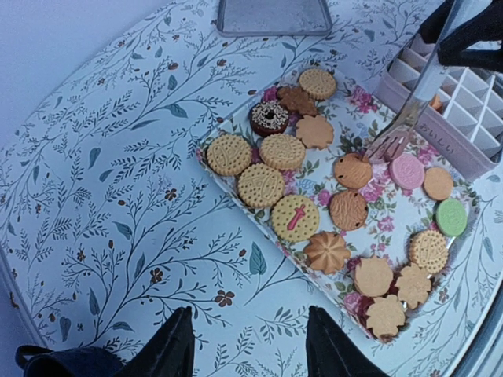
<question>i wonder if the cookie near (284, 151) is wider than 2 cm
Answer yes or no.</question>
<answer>yes</answer>
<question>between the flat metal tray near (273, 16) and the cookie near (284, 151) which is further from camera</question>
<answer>the flat metal tray</answer>
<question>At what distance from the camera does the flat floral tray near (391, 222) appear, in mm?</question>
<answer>255 mm</answer>
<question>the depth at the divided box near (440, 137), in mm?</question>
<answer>256 mm</answer>
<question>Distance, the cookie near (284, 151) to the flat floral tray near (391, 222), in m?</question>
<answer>0.137 m</answer>
